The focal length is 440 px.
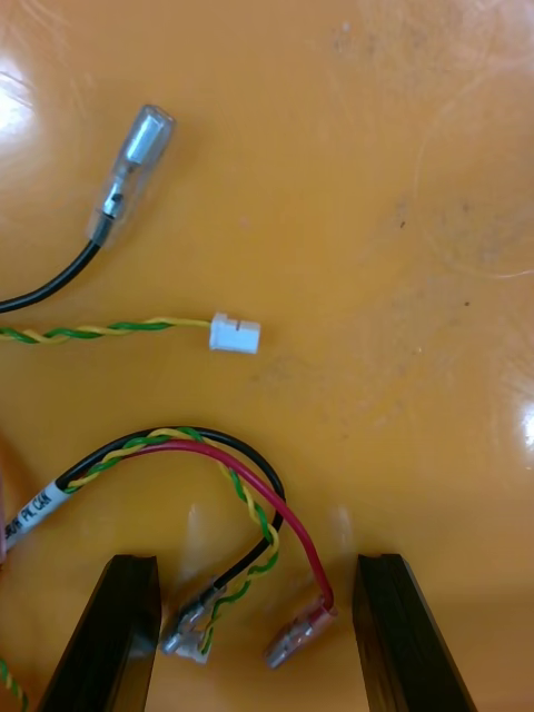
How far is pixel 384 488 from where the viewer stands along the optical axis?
9.0cm

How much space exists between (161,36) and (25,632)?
13.2cm

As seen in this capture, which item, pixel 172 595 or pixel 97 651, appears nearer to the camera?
pixel 97 651

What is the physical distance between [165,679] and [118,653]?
0.168 feet

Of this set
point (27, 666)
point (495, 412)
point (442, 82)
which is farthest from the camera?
point (27, 666)

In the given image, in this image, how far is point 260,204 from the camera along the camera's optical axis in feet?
0.228

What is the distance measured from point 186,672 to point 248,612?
2.8 centimetres

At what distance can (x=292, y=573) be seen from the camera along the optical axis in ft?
0.327

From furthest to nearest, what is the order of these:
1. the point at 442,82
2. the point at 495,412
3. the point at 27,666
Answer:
the point at 27,666
the point at 495,412
the point at 442,82

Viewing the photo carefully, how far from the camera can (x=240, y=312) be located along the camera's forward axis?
7.6 centimetres

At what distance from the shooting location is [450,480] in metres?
0.089

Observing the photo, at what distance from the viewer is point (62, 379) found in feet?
0.267

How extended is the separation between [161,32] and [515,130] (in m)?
0.054

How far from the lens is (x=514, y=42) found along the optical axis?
0.201ft

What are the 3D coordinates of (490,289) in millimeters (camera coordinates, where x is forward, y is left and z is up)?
(74, -40, 11)

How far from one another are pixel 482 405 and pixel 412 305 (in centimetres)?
2.5

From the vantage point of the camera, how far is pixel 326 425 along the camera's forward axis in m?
0.085

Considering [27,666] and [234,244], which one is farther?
[27,666]

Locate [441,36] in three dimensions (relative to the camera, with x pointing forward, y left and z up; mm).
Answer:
(61, -26, 45)

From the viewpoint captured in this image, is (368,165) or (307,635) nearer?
(368,165)

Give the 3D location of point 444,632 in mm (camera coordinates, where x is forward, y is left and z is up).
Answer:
(106, -46, -68)

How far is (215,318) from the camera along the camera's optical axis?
0.243 ft
